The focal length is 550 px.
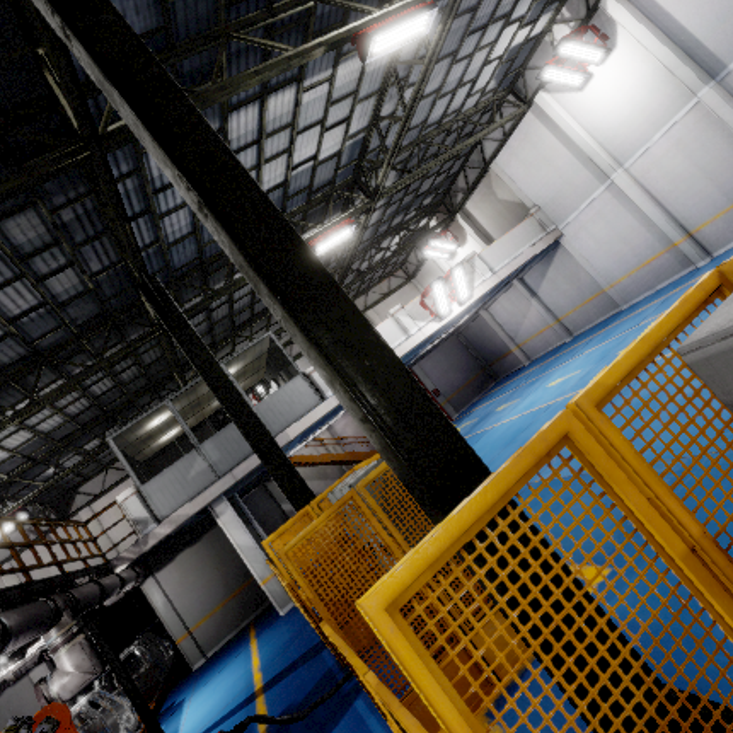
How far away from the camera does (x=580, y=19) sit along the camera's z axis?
1613cm

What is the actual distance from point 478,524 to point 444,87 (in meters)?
17.0

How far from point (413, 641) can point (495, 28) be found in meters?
17.3

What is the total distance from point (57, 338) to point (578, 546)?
14.4 metres

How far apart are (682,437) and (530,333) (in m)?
21.1

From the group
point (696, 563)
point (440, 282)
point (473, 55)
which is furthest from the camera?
point (440, 282)

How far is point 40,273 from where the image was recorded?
10.8m

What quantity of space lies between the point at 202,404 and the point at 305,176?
9861mm

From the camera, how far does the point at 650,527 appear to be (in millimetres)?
1931

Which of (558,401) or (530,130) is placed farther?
(530,130)

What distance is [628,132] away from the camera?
56.9 feet

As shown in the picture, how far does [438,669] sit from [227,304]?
61.6 feet

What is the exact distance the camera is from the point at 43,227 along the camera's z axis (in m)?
9.65

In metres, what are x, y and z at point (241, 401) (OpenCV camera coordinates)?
(-2.58, 0.66, 11.17)

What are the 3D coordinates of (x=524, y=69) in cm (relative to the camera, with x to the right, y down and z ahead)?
(557, -1062, 1865)

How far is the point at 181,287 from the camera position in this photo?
51.5 ft

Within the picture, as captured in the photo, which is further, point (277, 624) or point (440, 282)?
point (440, 282)

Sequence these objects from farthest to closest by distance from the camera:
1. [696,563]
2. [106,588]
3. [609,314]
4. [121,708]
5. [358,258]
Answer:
1. [358,258]
2. [609,314]
3. [121,708]
4. [106,588]
5. [696,563]

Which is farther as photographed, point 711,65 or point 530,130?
point 530,130

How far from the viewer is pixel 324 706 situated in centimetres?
818

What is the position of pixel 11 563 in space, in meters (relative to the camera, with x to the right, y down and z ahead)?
(-16.38, 8.90, 25.35)

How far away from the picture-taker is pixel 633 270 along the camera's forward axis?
20.6 metres

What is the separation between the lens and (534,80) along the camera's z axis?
18.7 m
